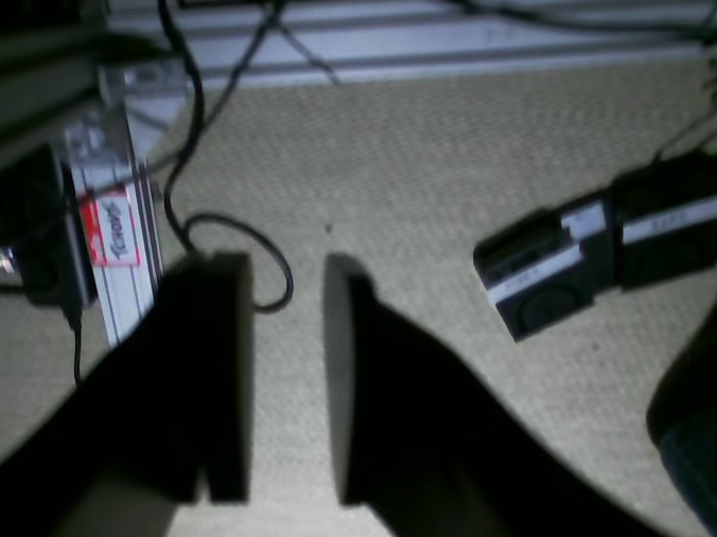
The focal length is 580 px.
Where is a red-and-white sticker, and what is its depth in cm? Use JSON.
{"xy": [107, 211], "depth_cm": 54.7}
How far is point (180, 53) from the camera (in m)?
0.497
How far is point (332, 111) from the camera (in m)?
0.582
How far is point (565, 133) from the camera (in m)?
0.583
